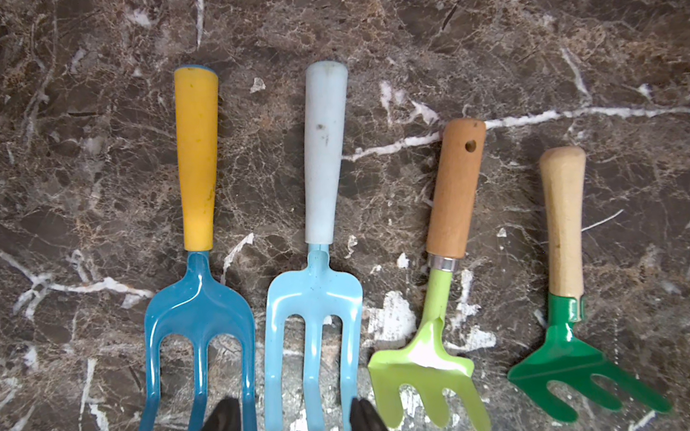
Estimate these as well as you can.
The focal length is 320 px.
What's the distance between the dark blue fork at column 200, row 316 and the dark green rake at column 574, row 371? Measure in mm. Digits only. 252
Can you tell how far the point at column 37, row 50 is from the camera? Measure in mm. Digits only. 177
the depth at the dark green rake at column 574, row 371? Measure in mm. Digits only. 238
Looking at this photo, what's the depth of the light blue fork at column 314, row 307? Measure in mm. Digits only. 205
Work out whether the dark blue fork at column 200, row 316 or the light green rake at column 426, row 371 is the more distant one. light green rake
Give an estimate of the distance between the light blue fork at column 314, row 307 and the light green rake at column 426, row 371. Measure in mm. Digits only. 88
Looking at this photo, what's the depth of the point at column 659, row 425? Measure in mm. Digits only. 265
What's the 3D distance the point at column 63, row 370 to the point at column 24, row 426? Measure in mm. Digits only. 45
